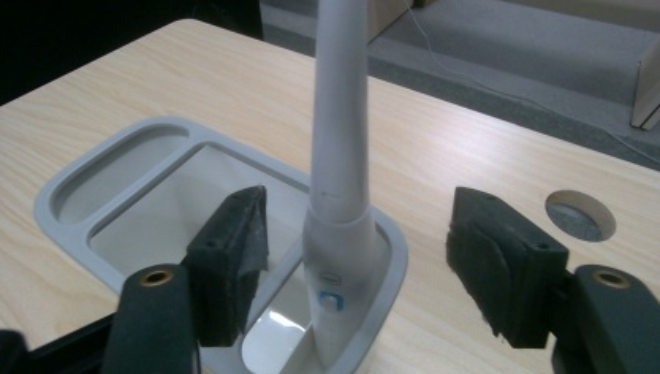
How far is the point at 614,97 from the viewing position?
57.84 inches

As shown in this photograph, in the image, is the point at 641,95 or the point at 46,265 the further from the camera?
the point at 641,95

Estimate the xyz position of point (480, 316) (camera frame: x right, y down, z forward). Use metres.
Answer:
(0.096, 0.083, 0.220)

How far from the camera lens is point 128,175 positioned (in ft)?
0.553

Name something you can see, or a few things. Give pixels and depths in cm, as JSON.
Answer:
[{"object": "white electric toothbrush", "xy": [337, 170], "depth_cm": 7.7}]

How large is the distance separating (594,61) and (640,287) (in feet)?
6.887

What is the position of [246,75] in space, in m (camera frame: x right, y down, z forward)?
(-0.098, -0.131, 0.402)

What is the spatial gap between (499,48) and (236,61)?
1721 millimetres

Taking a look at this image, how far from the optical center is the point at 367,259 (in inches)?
4.04

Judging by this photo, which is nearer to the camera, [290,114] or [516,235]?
[516,235]

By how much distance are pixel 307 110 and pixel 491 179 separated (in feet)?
0.619

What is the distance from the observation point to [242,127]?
34.3cm

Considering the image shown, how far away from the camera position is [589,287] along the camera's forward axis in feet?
0.201

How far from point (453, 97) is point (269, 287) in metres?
1.543

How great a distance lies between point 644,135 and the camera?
131.6 centimetres

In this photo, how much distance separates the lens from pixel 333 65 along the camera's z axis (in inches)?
2.58

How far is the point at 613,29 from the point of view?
184.2 cm

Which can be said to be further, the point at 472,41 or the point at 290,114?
the point at 472,41
